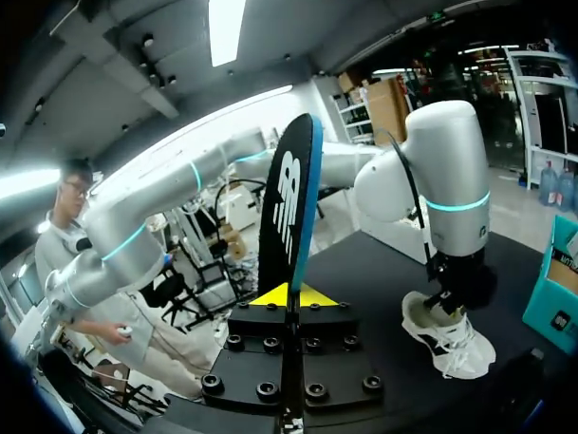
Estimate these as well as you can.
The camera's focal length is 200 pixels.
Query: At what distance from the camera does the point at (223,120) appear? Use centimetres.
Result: That's 406.5 cm.
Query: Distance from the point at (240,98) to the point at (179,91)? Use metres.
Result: It comes to 1.458 m.
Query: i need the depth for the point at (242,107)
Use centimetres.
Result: Approximately 408.3 cm.
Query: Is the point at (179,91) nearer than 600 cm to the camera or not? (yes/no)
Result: Yes
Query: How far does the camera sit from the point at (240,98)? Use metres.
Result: Roughly 4.020 m.
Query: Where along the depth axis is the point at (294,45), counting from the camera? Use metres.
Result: Close to 3.245 m.
